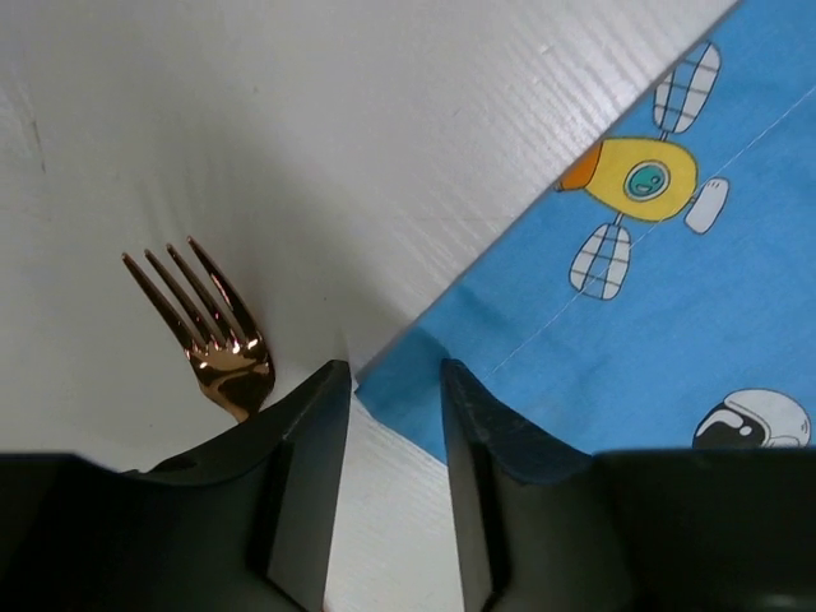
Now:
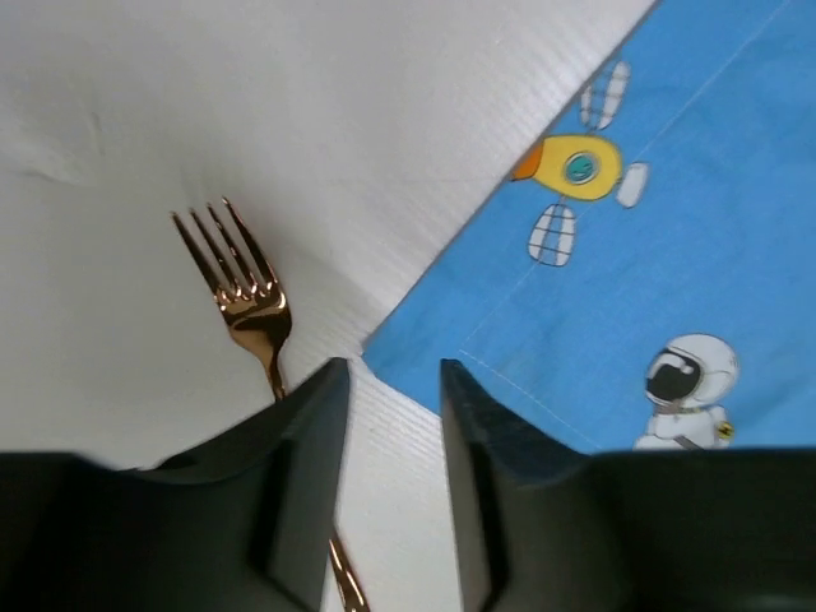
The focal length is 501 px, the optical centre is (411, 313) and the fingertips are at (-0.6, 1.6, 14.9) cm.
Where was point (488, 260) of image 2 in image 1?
[520, 286]
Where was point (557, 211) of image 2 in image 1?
[610, 232]
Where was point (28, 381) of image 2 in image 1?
out of view
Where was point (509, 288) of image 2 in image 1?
[542, 322]
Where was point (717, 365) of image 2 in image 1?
[783, 428]
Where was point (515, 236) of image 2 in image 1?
[556, 260]
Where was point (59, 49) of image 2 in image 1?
out of view
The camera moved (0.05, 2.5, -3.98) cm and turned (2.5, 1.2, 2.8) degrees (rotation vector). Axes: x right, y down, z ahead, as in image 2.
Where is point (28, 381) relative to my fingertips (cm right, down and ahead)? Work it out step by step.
Same point in image 1: out of view, so can't triangulate
Depth by eye ≈ 18.4 cm
Right of the camera ≈ -14.3 cm
Down from the camera ≈ 2.6 cm
Offset = (right, down, depth) - fingertips = (-14.3, 2.6, 18.4) - (-0.6, 1.6, 14.9) = (-13.7, 1.0, 3.5) cm
Is that point where the fingertips would close? no
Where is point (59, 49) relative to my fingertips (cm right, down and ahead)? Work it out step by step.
Same point in image 1: out of view, so can't triangulate
Depth by eye ≈ 14.7 cm
Right of the camera ≈ -10.5 cm
Down from the camera ≈ -7.9 cm
Offset = (right, down, depth) - fingertips = (-10.5, -7.9, 14.7) - (-0.6, 1.6, 14.9) = (-9.9, -9.5, -0.2) cm
Is that point where the fingertips would close? no
